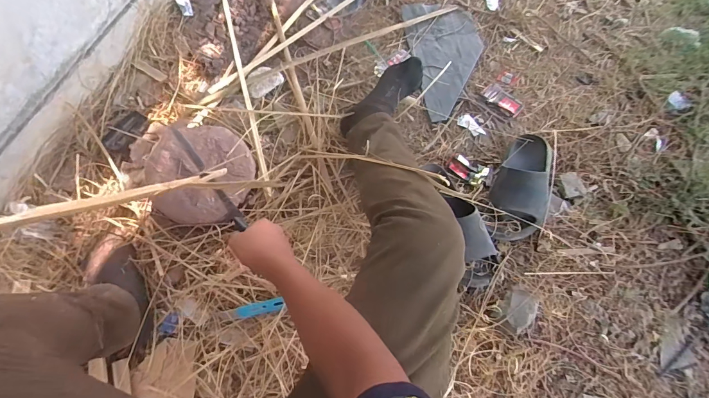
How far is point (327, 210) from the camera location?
0.79m

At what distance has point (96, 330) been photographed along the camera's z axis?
550 millimetres

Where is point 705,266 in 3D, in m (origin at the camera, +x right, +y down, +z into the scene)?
(0.710, 0.137, 0.725)

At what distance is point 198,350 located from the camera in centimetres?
69.2

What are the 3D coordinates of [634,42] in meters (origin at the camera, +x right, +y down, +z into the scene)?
(0.744, -0.418, 0.954)

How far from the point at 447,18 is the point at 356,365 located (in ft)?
3.22

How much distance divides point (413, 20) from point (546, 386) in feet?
3.05

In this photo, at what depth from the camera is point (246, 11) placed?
100.8 cm

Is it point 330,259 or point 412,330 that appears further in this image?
point 330,259

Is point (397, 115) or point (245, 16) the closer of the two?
point (397, 115)

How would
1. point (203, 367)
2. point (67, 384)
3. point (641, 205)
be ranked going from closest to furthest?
point (67, 384) < point (203, 367) < point (641, 205)

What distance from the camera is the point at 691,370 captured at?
0.66m

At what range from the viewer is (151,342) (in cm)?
71.9

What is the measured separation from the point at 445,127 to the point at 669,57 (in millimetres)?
598

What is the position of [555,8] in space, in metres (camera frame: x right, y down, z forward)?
(0.569, -0.540, 1.013)

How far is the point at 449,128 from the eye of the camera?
89.7 cm

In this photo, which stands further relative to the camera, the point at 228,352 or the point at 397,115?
the point at 397,115

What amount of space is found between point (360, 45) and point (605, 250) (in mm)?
768

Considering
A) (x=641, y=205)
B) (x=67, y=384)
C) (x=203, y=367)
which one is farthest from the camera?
(x=641, y=205)

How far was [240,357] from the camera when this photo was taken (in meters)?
0.70

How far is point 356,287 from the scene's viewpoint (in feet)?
1.72

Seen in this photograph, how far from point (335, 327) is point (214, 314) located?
17.55 inches

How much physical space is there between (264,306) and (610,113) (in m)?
0.93
